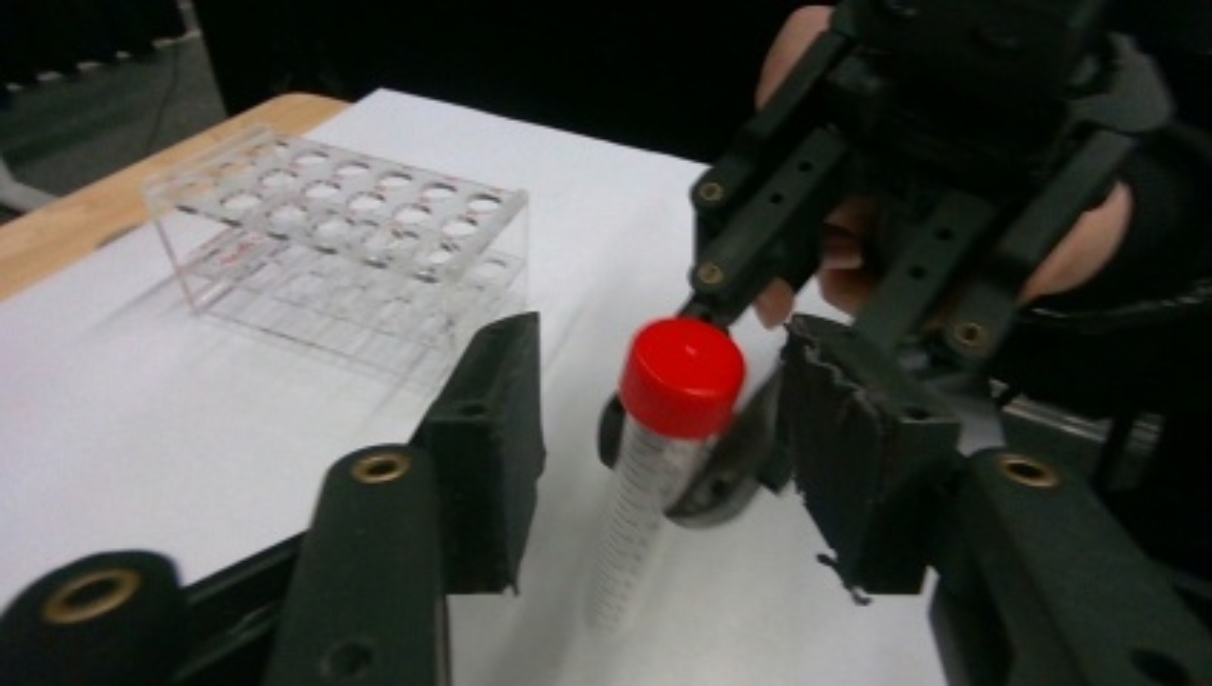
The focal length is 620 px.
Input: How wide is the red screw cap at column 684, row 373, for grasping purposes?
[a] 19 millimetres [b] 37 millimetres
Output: a
